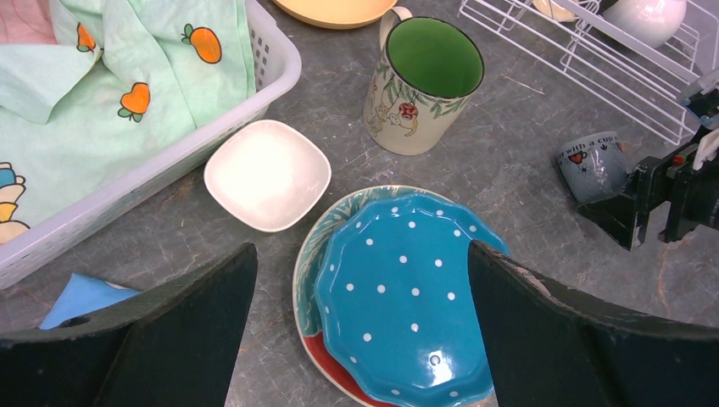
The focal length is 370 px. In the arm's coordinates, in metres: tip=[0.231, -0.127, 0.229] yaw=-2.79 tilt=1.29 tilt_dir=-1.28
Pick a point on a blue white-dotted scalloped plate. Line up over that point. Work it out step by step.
Blue white-dotted scalloped plate: pixel (392, 294)
Going straight down, the gripper lands at: (320, 309)
Offset right in the picture ≈ 0.068 m
Offset up in the picture ≈ 0.017 m
Picture right, in the arm's axes = (cos(yaw), sin(yaw)) = (cos(-2.79), sin(-2.79)) = (-0.939, -0.344)
Picture up, in the arm's axes = (-sin(yaw), cos(yaw)) = (0.344, -0.939)
Move = offset right × picture right + offset up × picture up = 0.068 × (-0.939, -0.344) + 0.017 × (0.344, -0.939) = (-0.058, -0.039) m
Target = tip + move = (0.231, -0.127) + (-0.058, -0.039) = (0.173, -0.166) m
Distance to move = √((-0.058)² + (-0.039)²) = 0.070 m
Lined up to begin with (within 0.02 m)? 0.070 ≥ 0.02, so no
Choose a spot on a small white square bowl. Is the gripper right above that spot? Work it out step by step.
Small white square bowl: pixel (268, 171)
Going straight down, the gripper lands at: (320, 309)
Offset right in the picture ≈ -0.056 m
Offset up in the picture ≈ 0.134 m
Picture right, in the arm's axes = (cos(yaw), sin(yaw)) = (cos(-2.79), sin(-2.79)) = (-0.939, -0.344)
Picture up, in the arm's axes = (-sin(yaw), cos(yaw)) = (0.344, -0.939)
Move = offset right × picture right + offset up × picture up = -0.056 × (-0.939, -0.344) + 0.134 × (0.344, -0.939) = (0.099, -0.107) m
Target = tip + move = (0.231, -0.127) + (0.099, -0.107) = (0.330, -0.234) m
Distance to move = √(0.099² + (-0.107)²) = 0.146 m
Lined up (within 0.02 m)? 0.146 ≥ 0.02, so no
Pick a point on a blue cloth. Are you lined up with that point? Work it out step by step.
Blue cloth: pixel (88, 294)
Going straight down, the gripper lands at: (320, 309)
Offset right in the picture ≈ -0.191 m
Offset up in the picture ≈ 0.010 m
Picture right, in the arm's axes = (cos(yaw), sin(yaw)) = (cos(-2.79), sin(-2.79)) = (-0.939, -0.344)
Picture up, in the arm's axes = (-sin(yaw), cos(yaw)) = (0.344, -0.939)
Move = offset right × picture right + offset up × picture up = -0.191 × (-0.939, -0.344) + 0.010 × (0.344, -0.939) = (0.183, 0.056) m
Target = tip + move = (0.231, -0.127) + (0.183, 0.056) = (0.414, -0.071) m
Distance to move = √(0.183² + 0.056²) = 0.191 m
Lined up (within 0.02 m)? 0.191 ≥ 0.02, so no
